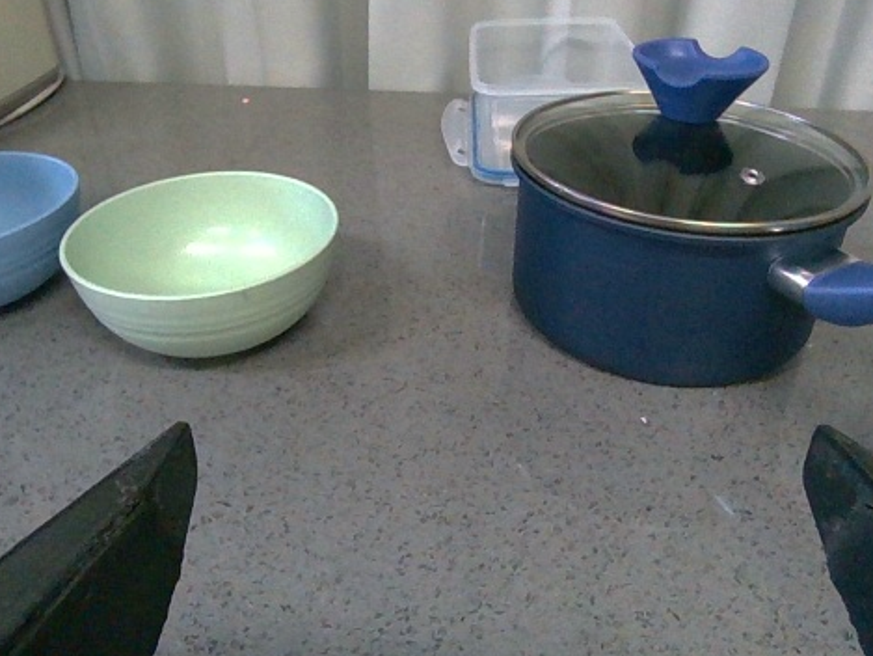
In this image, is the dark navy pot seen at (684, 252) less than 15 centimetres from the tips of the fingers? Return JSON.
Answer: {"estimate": false}
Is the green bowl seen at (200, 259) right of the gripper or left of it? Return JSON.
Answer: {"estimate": "left"}
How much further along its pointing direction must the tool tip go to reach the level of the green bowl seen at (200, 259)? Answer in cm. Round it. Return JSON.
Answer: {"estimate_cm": 29}
